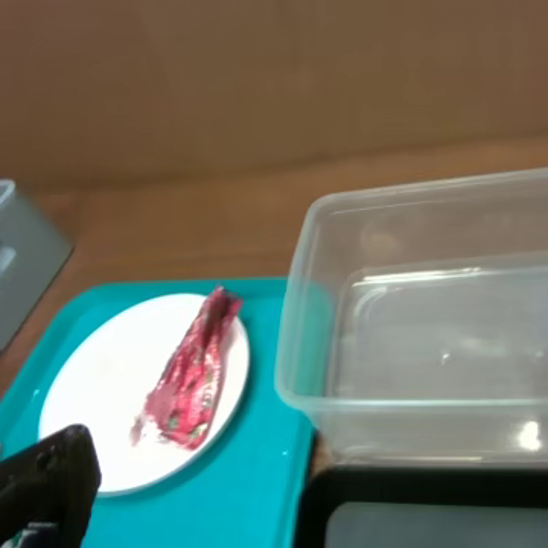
In the left-right direction, how far is the white plate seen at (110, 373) from the fingers?
left 20.6 centimeters
Give the along-axis distance from the fingertip plane to the white plate.
roughly 30.2 centimeters
